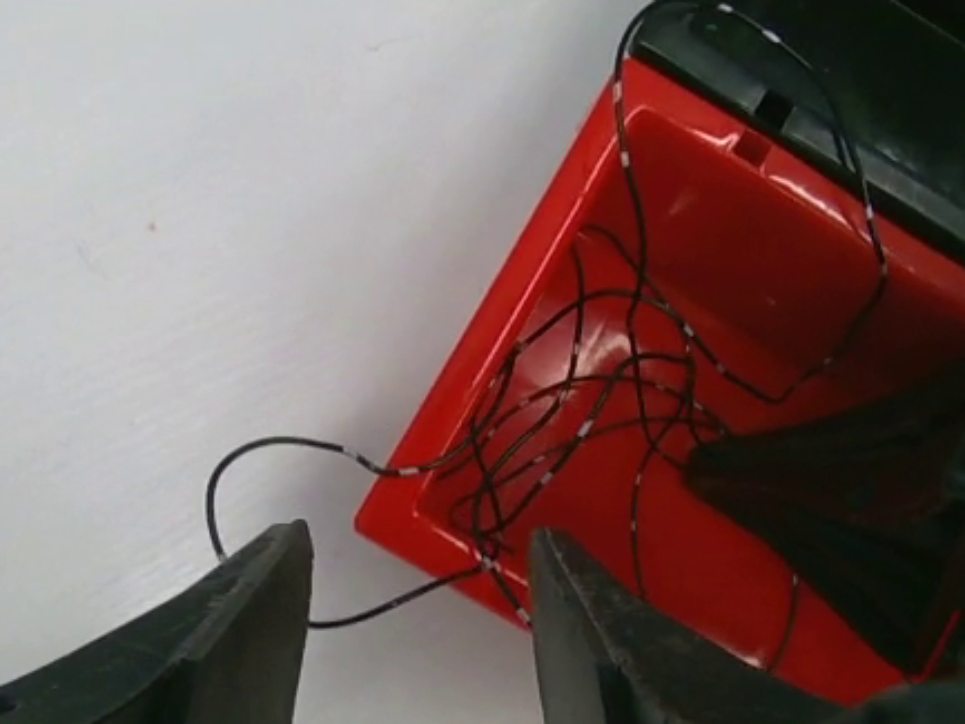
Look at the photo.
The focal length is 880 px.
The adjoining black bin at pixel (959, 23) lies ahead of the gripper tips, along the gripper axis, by 17 cm.
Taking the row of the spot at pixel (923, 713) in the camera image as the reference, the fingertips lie above it.
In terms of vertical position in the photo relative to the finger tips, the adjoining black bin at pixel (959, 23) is further up.
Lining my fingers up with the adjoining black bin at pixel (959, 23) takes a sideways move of 16 cm right.
